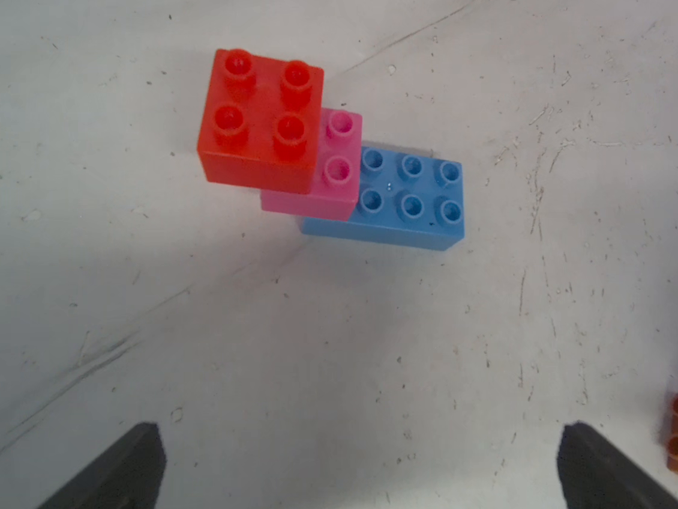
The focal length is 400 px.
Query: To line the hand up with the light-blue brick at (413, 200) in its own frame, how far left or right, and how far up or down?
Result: Right 0.018 metres / up 0.023 metres.
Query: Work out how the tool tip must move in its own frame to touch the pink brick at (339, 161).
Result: Left 0.009 metres / up 0.044 metres / forward 0.062 metres.
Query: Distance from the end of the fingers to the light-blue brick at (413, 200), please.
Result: 0.086 metres.
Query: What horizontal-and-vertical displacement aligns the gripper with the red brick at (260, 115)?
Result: Left 0.030 metres / up 0.061 metres.
